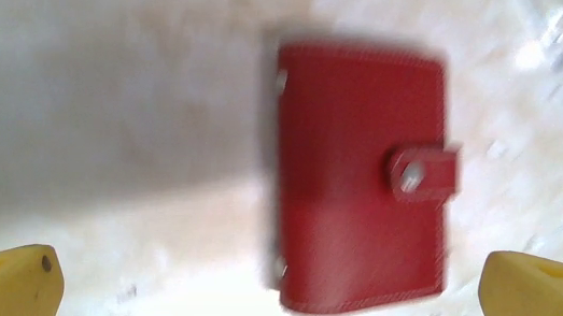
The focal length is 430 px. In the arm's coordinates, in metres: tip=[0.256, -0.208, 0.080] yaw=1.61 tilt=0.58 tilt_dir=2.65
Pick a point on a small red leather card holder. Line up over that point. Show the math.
Small red leather card holder: at (368, 171)
Spot straight below the gripper: (208, 208)
Error right in the image ≈ 0.059 m
Error up in the image ≈ 0.016 m
Image right, in the arm's axes = (cos(yaw), sin(yaw)) = (cos(1.61), sin(1.61)) = (-0.039, 0.999)
Image up, in the arm's axes = (-sin(yaw), cos(yaw)) = (-0.999, -0.039)
Move = error right × image right + error up × image up = 0.059 × (-0.039, 0.999) + 0.016 × (-0.999, -0.039) = (-0.018, 0.058) m
New position = tip + move = (0.256, -0.208) + (-0.018, 0.058) = (0.238, -0.150) m
Distance to move = √((-0.018)² + 0.058²) = 0.061 m
Lined up to begin with (within 0.02 m)? 0.061 ≥ 0.02, so no
